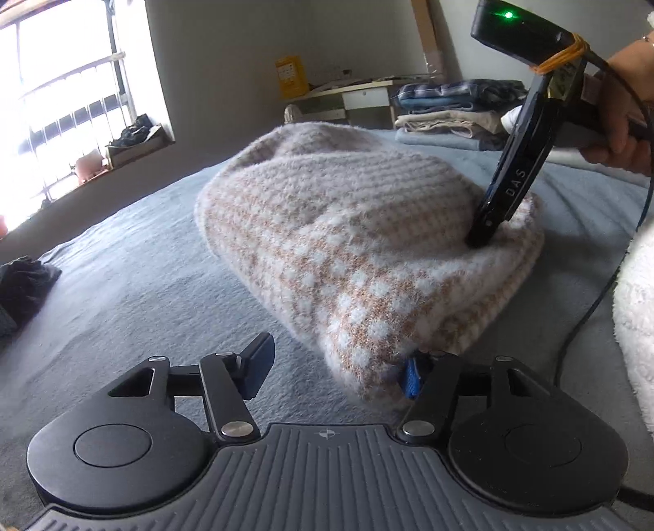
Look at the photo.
Find the distance between the surface at (x=294, y=111) and the camera. 46.1 in
Is the surface at (x=324, y=47) nearer the camera than the surface at (x=165, y=94), or is it the reverse? the surface at (x=165, y=94)
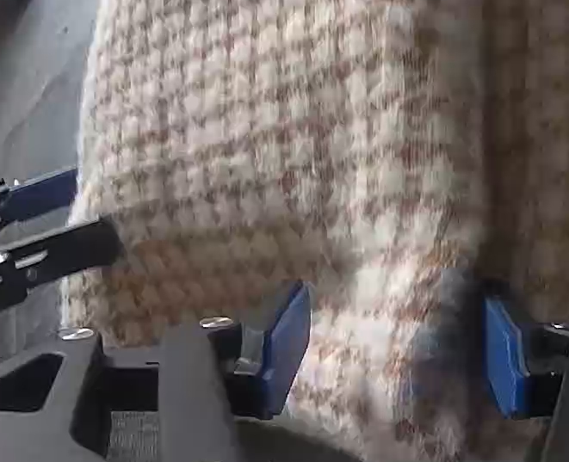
Find the distance between the surface at (x=568, y=50) and the camera. 5.5 in
Is the surface at (x=445, y=167) nearer the camera than the surface at (x=155, y=376), or is it the reverse? the surface at (x=155, y=376)
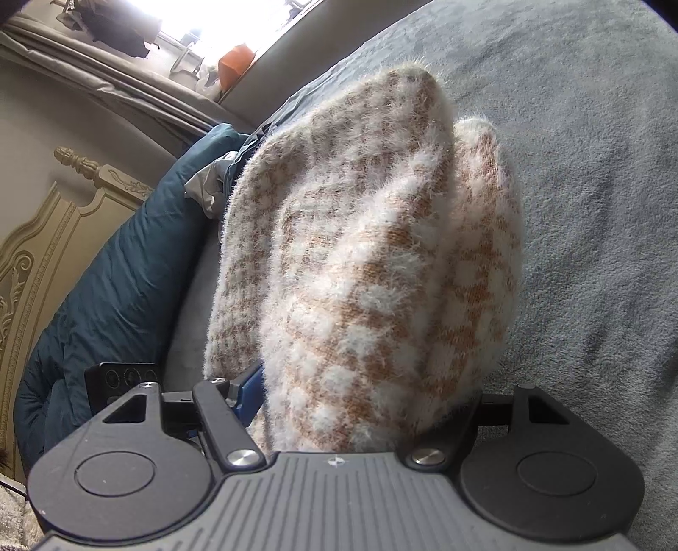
Find the distance between the surface at (x=158, y=58) and the camera. 56.7 in
Is the surface at (x=160, y=93) nearer the camera than the surface at (x=195, y=43), or is it the reverse? the surface at (x=160, y=93)
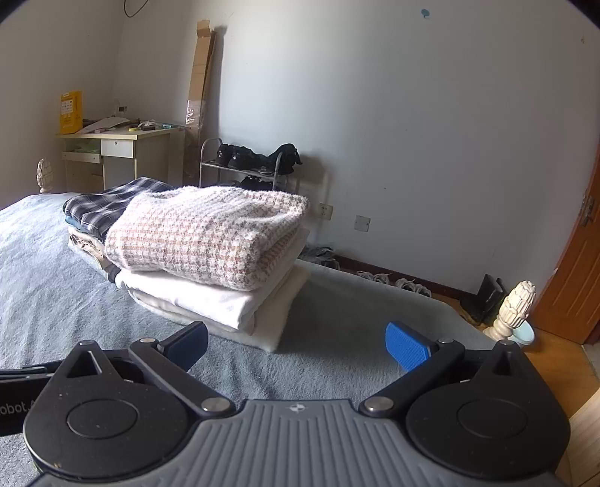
Find the distance between the surface at (x=66, y=208) and the camera. 18.2 in
Is the surface at (x=388, y=69) nearer the camera than the surface at (x=225, y=300), or is it the reverse? the surface at (x=225, y=300)
